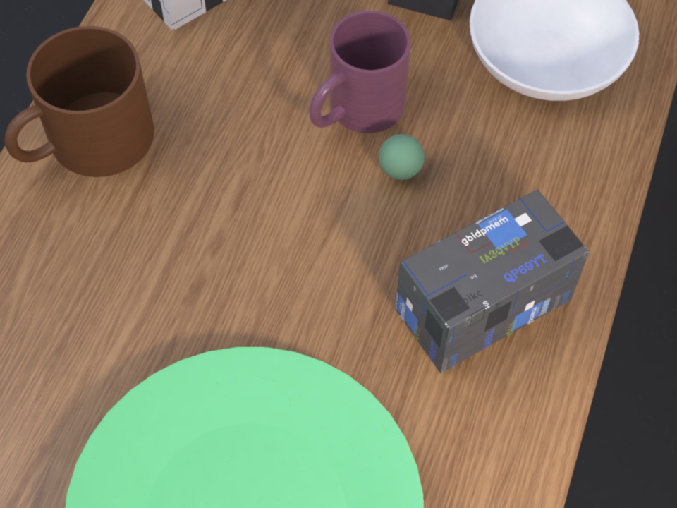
the mug @ (85,85) camera distance - 1016 mm
the ball @ (401,156) observed depth - 958 mm
the box @ (489,279) depth - 851 mm
foreground pick, point (65,26) vs point (400,133) - point (400,133)
point (270,103) camera range - 1030 mm
estimated 3D distance, the box @ (489,279) to the ball @ (401,156) - 158 mm
depth gap point (463,116) vs point (429,301) - 181 mm
point (552,129) depth estimate - 1016 mm
